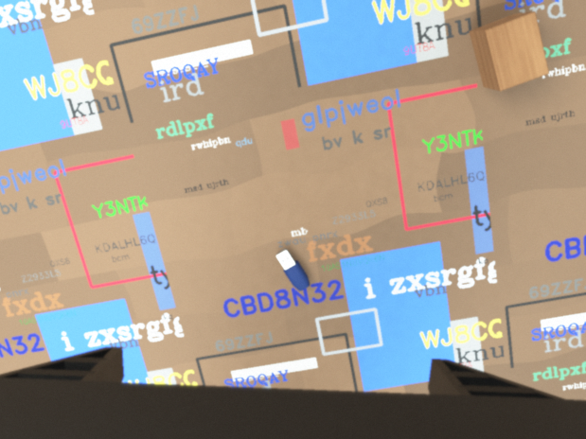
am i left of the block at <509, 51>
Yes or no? yes
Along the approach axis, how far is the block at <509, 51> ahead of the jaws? 9.7 inches
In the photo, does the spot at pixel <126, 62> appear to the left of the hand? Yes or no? yes
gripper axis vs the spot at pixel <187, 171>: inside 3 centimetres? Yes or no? no
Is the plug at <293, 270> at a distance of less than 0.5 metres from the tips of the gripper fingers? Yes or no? yes
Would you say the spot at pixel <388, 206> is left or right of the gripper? right
